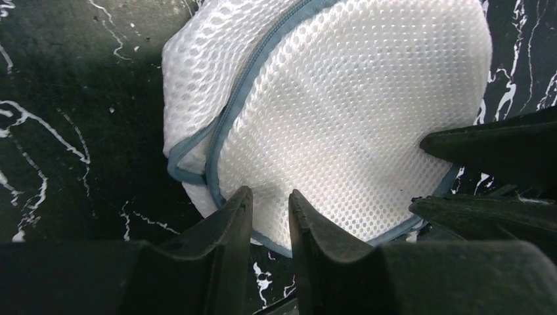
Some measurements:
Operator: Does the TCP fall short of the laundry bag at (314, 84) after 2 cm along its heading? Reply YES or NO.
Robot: YES
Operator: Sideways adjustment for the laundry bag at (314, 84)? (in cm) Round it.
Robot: About 2 cm right, I think.
